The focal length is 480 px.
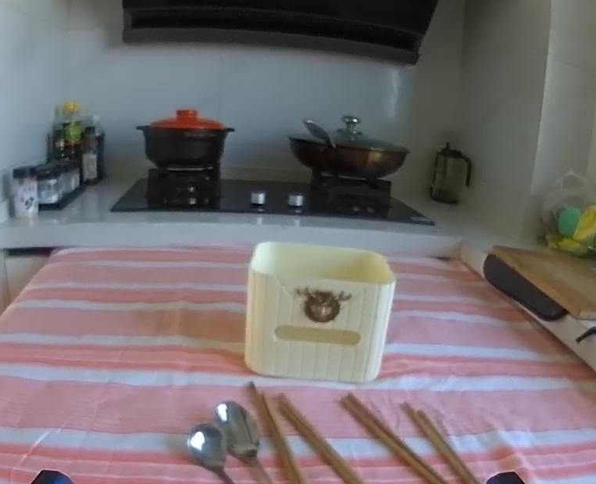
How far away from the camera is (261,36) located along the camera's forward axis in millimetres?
1334

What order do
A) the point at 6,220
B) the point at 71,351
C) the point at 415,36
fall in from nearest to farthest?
the point at 71,351 < the point at 6,220 < the point at 415,36

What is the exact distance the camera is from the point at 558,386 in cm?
56.8

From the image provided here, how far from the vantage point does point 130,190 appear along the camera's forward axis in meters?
1.218

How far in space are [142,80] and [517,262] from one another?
3.831 ft

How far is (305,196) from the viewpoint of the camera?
1.293 m

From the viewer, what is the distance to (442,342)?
0.653 m

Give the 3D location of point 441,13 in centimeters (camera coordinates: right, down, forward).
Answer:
(48.5, -80.3, 147.0)

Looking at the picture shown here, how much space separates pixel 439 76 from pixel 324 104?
0.414 meters

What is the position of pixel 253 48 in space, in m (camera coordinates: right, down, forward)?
(-0.131, -0.614, 1.422)

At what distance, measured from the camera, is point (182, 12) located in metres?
1.244

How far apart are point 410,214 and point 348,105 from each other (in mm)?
498

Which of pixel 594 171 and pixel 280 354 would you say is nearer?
pixel 280 354

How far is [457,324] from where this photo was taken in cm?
72.4

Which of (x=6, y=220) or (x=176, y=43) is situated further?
(x=176, y=43)

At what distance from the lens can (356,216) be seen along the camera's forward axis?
1.127 m

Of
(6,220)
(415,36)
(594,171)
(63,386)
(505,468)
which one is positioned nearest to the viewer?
(505,468)

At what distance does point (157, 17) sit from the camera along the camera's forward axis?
4.100ft

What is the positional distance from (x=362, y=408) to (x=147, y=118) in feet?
4.002

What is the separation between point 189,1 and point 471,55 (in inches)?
34.82

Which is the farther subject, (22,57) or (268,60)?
(268,60)

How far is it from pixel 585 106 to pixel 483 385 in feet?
3.149

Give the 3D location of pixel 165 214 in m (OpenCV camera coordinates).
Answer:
(-0.283, -0.064, 1.011)
